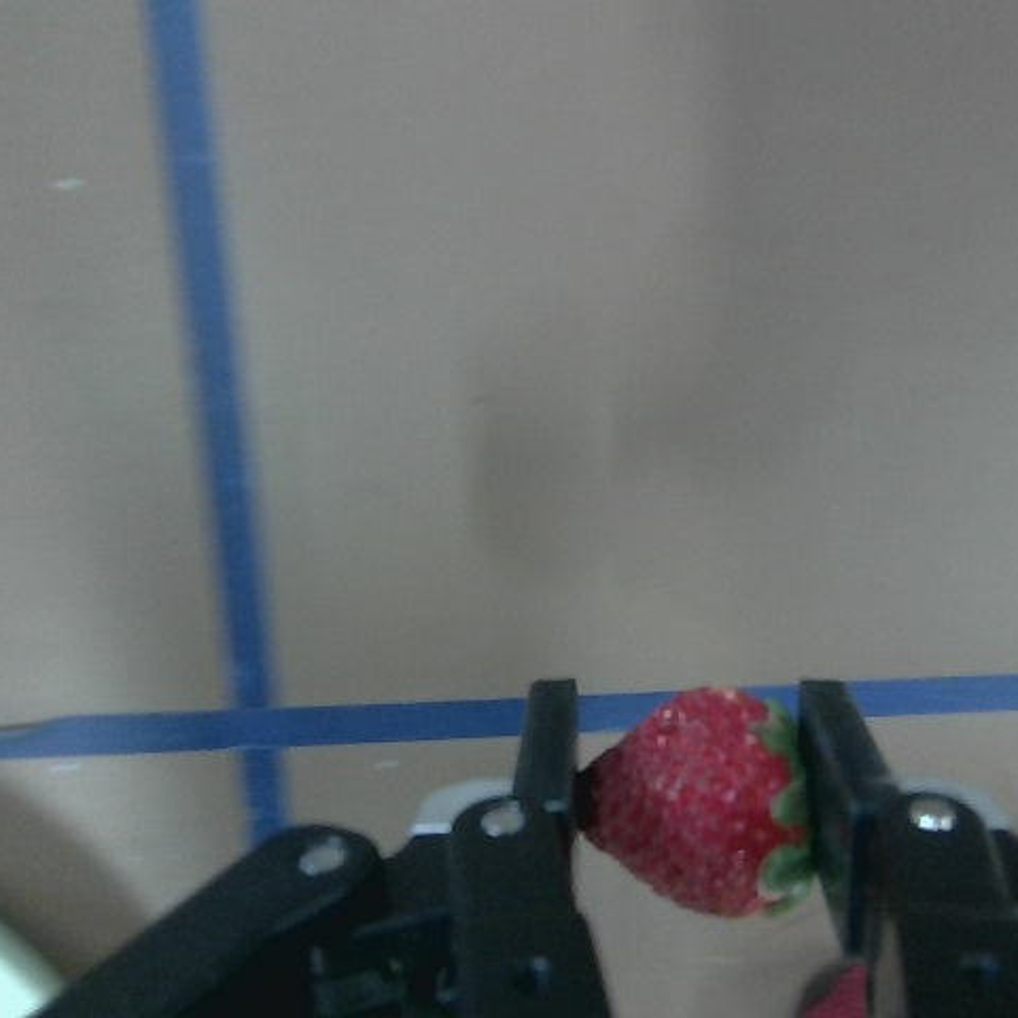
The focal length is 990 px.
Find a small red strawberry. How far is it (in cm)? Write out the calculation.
Position in the image: (700, 798)
Opposite edges: (681, 694), (705, 915)
Apparent span = sqrt((705 - 681)^2 + (915 - 694)^2) = 222 px
Physical span: about 3.1 cm
Distance from the camera = focal length * physical span / apparent span = 990 * 3.1 / 222 = 13.8 cm
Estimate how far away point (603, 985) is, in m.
0.085
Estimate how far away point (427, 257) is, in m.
0.196
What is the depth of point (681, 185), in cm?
20.1
